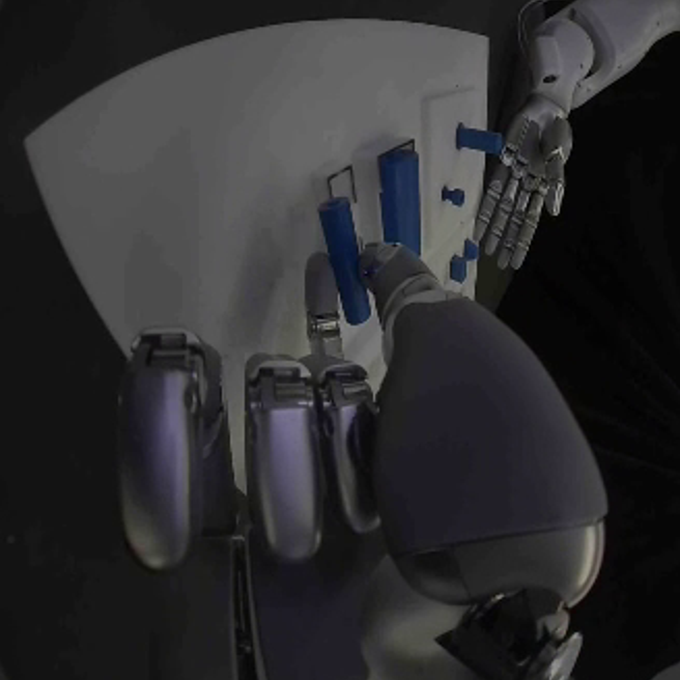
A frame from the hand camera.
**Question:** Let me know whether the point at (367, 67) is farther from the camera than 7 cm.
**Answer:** yes

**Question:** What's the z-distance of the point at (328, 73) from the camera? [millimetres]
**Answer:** Depth: 125 mm.

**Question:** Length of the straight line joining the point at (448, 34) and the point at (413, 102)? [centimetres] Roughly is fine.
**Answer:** roughly 8 cm

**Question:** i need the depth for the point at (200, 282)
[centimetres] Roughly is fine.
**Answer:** 12 cm, roughly.

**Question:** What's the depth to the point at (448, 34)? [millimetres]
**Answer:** Close to 175 mm.

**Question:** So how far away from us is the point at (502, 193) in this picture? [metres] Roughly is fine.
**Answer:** Its depth is about 0.30 m.

